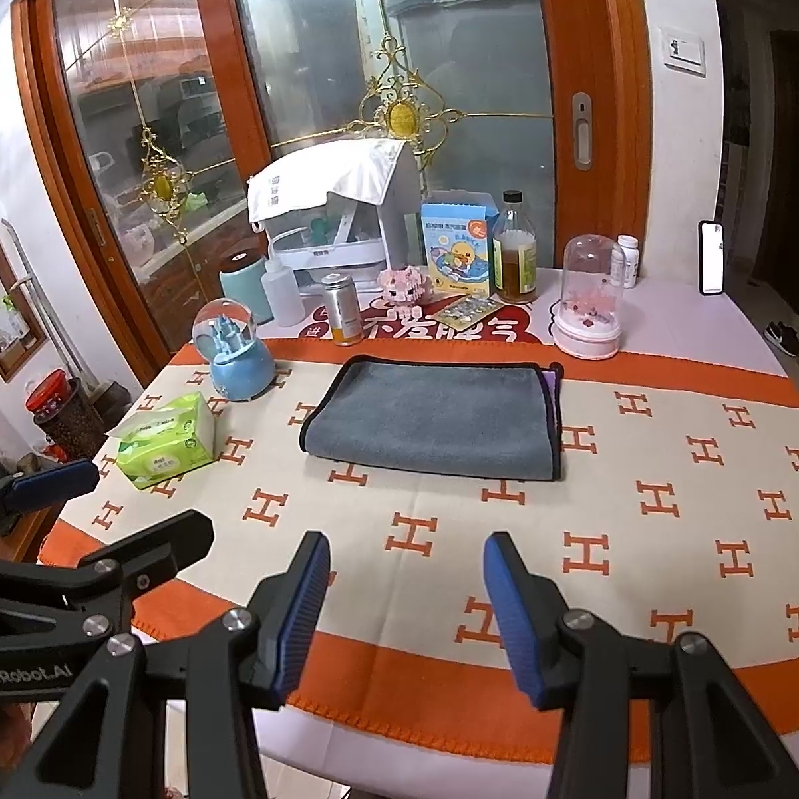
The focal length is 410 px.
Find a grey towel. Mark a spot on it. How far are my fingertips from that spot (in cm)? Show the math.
Where the fingertips would meet: at (409, 547), depth ≈ 12.9 cm
Grey towel: at (454, 420), depth ≈ 48.2 cm
Ahead = object depth - fingertip depth = 48.2 - 12.9 = 35.3 cm
Right of the fingertips ≈ 5.6 cm
Down from the fingertips ≈ -5.4 cm
Total distance = sqrt(ahead^2 + right^2 + down^2) = sqrt(35.3^2 + 5.6^2 + (-5.4)^2) = 36.1 cm
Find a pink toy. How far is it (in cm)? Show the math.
Pixel: (402, 285)
Edges: (381, 297), (426, 290)
Apparent size = sqrt((426 - 381)^2 + (297 - 290)^2) = 46 px
True size ≈ 7.7 cm
Distance = focal length * true size / apparent size = 410 * 7.7 / 46 = 68.6 cm
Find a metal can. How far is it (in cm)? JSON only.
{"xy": [339, 291], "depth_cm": 58.4}
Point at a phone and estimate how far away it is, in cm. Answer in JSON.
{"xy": [712, 258], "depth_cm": 60.8}
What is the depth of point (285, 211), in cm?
63.2
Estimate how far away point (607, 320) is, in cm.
51.8
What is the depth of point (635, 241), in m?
0.623
